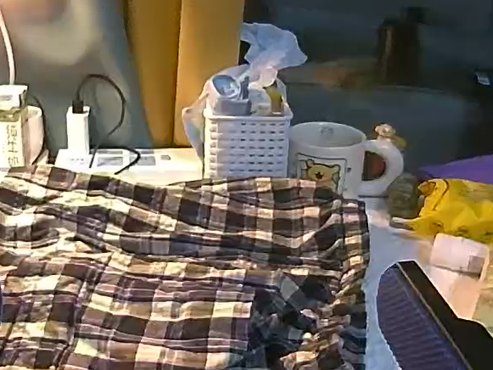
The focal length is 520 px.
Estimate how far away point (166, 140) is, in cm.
71.4
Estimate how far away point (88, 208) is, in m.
0.497
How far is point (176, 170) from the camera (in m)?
0.646
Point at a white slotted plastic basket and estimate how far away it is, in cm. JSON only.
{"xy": [238, 144], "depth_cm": 58.1}
